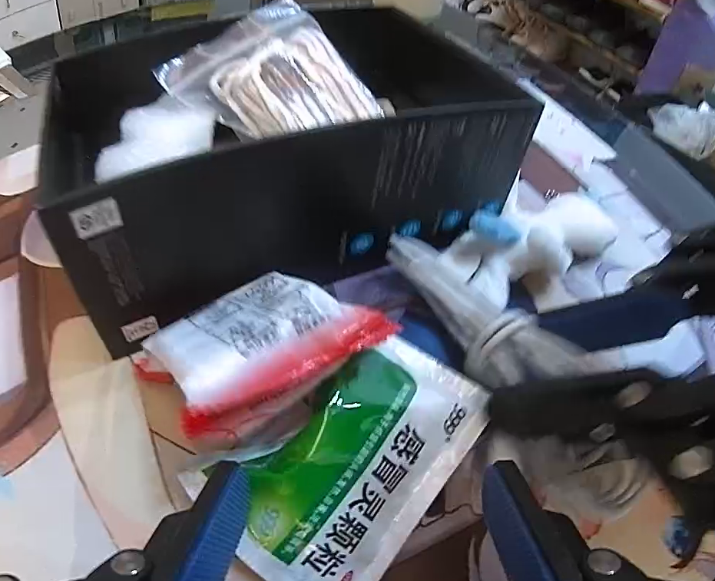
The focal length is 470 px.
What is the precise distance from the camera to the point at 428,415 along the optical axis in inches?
5.18

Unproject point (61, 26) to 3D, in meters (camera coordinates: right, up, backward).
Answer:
(-1.020, 0.959, -1.219)

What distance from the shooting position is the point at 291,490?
11.5cm

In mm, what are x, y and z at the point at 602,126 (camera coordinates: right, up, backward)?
(195, 138, -329)

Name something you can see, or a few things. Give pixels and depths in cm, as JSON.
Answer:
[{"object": "red strip", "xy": [269, 346], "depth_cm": 11.6}, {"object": "black box", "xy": [294, 206], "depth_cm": 14.4}, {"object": "big cartoon mat", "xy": [78, 503], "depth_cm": 12.0}]

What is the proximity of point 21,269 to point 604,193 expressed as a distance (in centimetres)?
32.1

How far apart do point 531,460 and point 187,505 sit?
0.355ft

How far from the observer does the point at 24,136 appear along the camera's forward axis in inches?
9.78

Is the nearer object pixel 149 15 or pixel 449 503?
pixel 449 503

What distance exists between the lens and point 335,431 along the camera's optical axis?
0.403 feet

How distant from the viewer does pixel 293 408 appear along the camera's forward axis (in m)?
0.123

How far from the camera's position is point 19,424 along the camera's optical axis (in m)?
0.133

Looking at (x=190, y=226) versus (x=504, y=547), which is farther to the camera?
(x=190, y=226)

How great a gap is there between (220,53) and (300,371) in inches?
6.03

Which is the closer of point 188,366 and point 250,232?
point 188,366

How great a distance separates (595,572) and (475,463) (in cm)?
8.1

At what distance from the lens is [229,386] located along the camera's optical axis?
0.348ft

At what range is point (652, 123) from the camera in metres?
0.649
